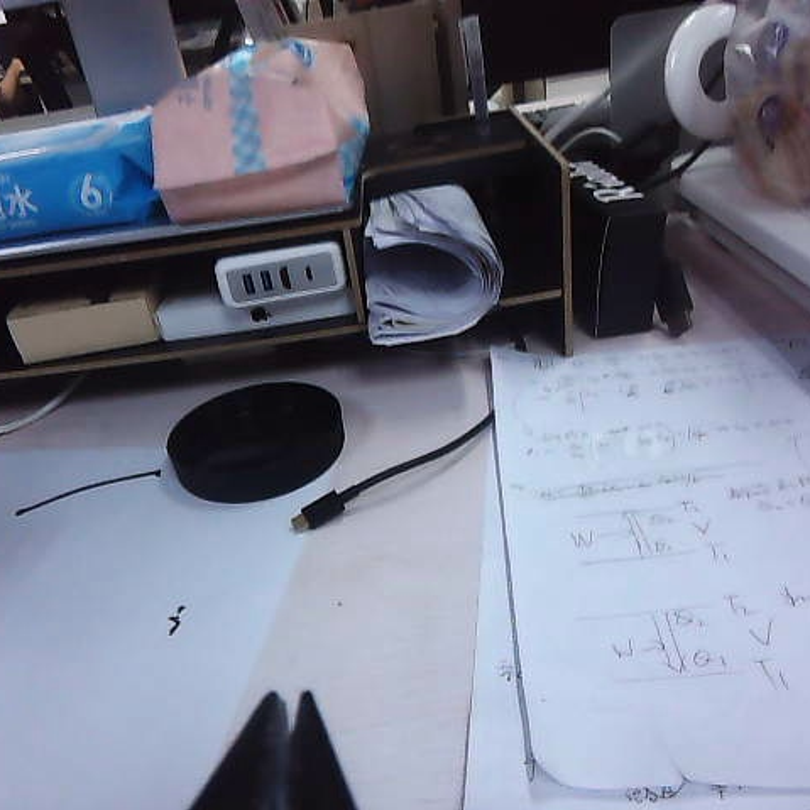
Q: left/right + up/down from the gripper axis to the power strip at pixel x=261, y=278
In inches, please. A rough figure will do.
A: left by 2 inches, then down by 4 inches
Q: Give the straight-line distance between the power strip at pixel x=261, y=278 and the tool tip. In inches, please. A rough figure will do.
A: ~15 inches
